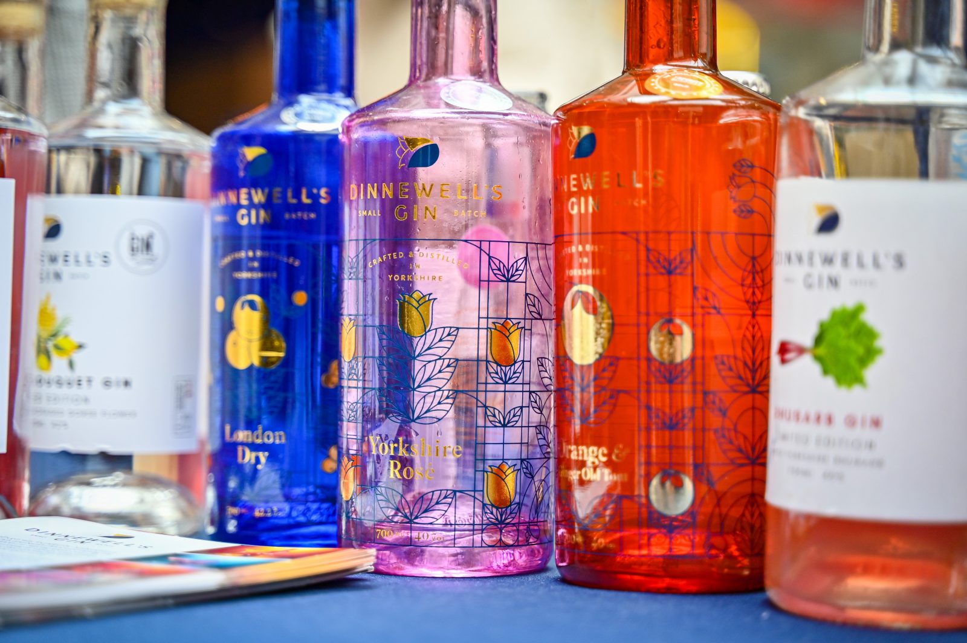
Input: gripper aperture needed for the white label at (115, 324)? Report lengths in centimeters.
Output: 8.0 cm.
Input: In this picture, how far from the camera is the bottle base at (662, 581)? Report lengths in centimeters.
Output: 70.3 cm.
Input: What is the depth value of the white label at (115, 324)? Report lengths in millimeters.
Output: 838 mm.
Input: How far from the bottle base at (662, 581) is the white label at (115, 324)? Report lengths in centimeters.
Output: 29.0 cm.
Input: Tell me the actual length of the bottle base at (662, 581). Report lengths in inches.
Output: 3.0 in.
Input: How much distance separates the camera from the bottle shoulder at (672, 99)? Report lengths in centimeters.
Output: 71.0 cm.
